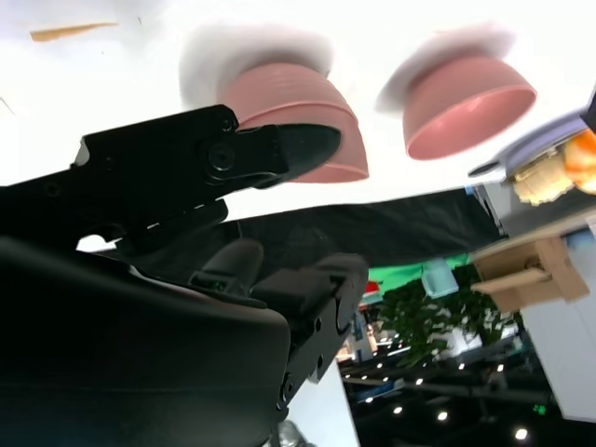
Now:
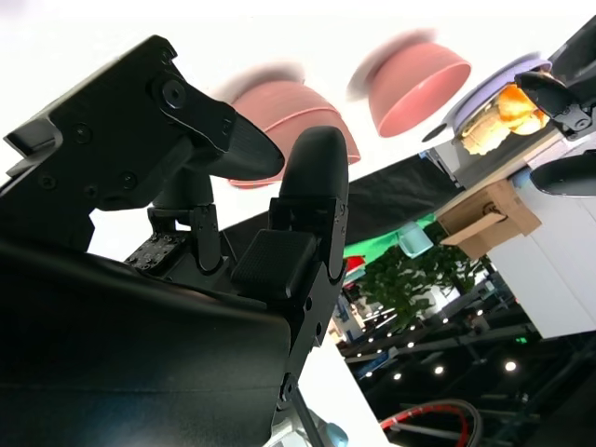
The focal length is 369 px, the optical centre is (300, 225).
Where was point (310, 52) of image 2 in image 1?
[338, 39]
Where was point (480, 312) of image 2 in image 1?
[500, 368]
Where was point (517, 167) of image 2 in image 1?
[575, 227]
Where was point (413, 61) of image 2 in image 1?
[465, 75]
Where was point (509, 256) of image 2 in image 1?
[545, 318]
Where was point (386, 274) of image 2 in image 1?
[408, 304]
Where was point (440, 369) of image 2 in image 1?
[444, 415]
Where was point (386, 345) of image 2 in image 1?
[394, 374]
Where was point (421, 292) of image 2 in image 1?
[441, 332]
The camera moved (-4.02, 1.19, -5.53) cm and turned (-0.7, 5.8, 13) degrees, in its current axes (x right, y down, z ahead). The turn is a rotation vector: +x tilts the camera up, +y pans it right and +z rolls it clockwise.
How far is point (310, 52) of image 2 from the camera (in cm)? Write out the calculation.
Match in image 1: (338, 39)
Lens distortion: small
With the camera's turn undone = (338, 39) rotated by (0.7, -5.8, -13) degrees = (257, 34)
Parallax in x = 257 - 310 = -53 px
Pixels from centre = 257 - 300 = -43 px
Depth = (focal length * move right - pixels from centre * move ahead) / parallax = (369 * (-4.02) - (-43) * (-5.53)) / (-53) = (-1483.38 - 237.79) / (-53) = -1721.17 / (-53) = 32.5 cm
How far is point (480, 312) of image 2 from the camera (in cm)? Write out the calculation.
Match in image 1: (500, 368)
Lens distortion: small
With the camera's turn undone = (500, 368) rotated by (0.7, -5.8, -13) degrees = (478, 314)
Parallax in x = 478 - 480 = -2 px, too small to triangulate
Estimated depth ≈ 485.4 cm
